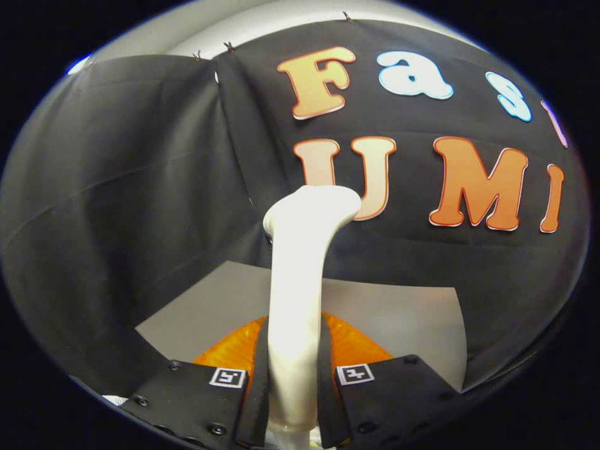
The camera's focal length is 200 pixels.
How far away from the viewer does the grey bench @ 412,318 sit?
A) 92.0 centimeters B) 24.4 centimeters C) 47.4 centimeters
B)
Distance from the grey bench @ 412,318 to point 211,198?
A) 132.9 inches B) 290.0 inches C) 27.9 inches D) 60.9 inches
C)
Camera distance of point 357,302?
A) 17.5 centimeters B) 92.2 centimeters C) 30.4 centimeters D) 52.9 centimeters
C)
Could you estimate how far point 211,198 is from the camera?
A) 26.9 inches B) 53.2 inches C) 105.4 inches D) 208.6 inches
A)
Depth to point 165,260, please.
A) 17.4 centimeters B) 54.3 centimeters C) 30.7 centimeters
B)
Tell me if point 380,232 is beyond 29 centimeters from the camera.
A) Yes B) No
A)
